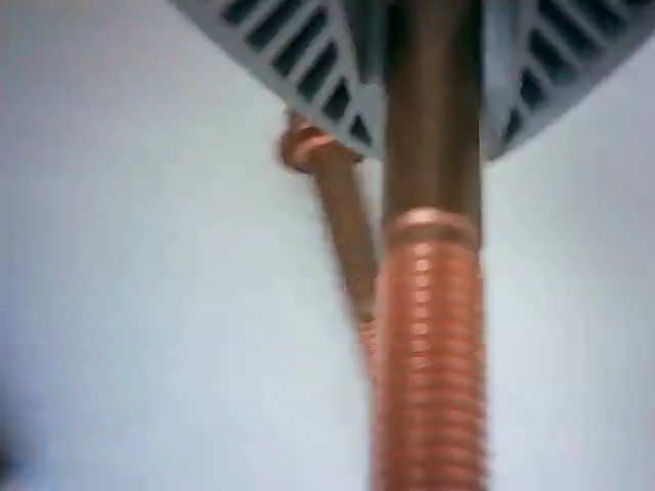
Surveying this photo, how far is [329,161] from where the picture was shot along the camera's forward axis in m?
0.202

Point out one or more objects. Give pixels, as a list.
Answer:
- copper bolt [428,338]

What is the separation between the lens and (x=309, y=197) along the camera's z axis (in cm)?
22.5
